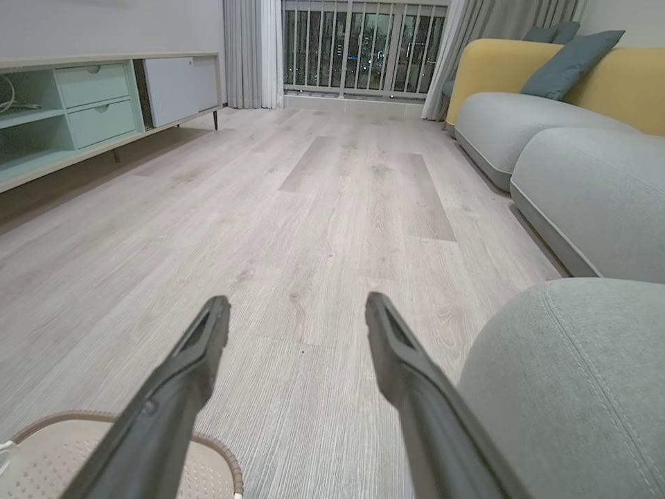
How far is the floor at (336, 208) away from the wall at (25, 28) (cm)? Roughly 156 cm.
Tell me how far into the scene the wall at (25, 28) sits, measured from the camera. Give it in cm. 131 cm or so.
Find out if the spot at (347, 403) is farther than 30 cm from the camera Yes.
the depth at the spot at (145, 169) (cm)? I'd say 176 cm.
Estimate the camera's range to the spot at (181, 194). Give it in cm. About 150 cm.
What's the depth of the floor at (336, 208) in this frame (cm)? About 149 cm from the camera.
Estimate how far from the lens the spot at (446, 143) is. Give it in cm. Estimated at 272 cm.
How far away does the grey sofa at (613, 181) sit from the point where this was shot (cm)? Approximately 97 cm.
